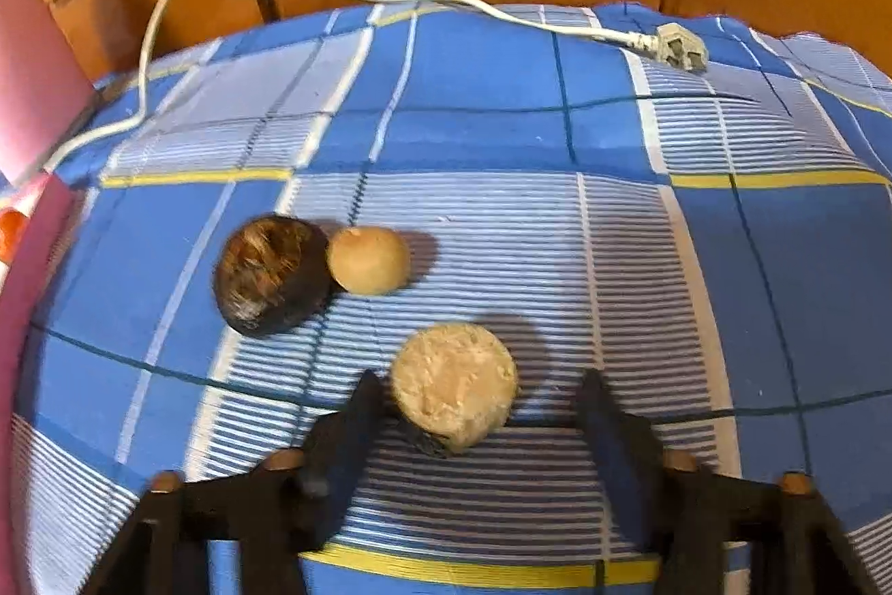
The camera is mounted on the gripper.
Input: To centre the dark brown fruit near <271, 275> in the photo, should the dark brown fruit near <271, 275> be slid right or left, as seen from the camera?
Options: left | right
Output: right
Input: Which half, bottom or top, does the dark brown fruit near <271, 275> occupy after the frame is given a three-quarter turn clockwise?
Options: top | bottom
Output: bottom
